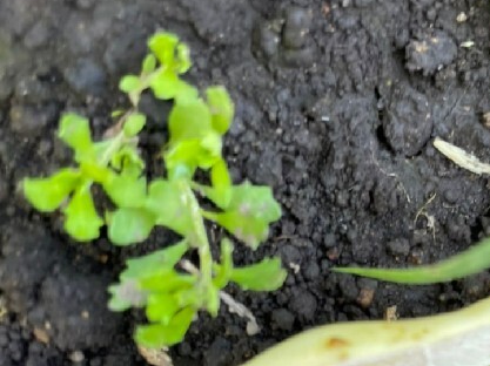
The clump of seedlings at (162, 200) has a width of 25 millimeters.
The distance from the camera to the stem at (200, 245) is 115 millimeters.
The span of the stem at (200, 245) along its longest direction is 12 millimeters.
